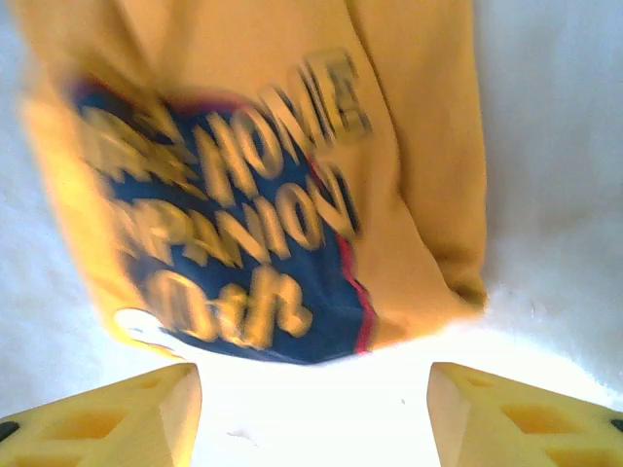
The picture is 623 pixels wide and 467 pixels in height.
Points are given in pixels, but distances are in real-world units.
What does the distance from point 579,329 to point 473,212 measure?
0.160 feet

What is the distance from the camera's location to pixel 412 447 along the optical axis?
0.16 metres

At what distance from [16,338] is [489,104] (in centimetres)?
46.3

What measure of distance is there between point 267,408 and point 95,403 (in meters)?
0.14

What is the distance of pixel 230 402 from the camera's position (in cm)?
21.4

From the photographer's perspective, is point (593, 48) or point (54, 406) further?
point (593, 48)

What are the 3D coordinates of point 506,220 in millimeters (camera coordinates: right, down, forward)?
(65, -6, 127)

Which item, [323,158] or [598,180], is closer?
[598,180]

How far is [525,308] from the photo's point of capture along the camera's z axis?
0.13 metres

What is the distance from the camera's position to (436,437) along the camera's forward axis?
9.0cm

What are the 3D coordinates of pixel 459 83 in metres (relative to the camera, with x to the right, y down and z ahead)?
(0.047, -0.050, 0.122)

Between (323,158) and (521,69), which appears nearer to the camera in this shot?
(521,69)

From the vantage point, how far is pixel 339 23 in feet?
0.45

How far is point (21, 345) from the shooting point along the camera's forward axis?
0.38 m

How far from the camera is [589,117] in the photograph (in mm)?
111

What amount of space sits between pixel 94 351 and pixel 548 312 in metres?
0.30

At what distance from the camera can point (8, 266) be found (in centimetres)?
36.9
